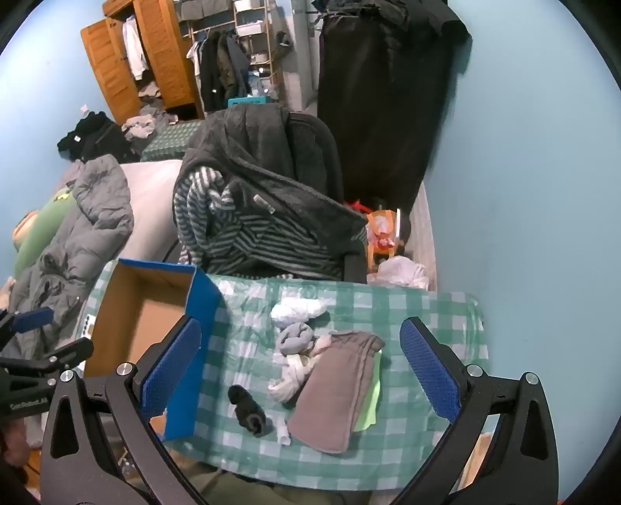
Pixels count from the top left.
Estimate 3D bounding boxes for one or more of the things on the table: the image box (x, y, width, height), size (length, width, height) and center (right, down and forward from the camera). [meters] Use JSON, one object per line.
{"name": "brown folded cloth", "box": [287, 331, 98, 122], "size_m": [0.199, 0.097, 0.069], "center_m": [0.039, 0.219, 0.326]}
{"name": "gray rolled sock", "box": [275, 322, 38, 33], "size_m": [0.069, 0.047, 0.044], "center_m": [-0.025, 0.151, 0.389]}

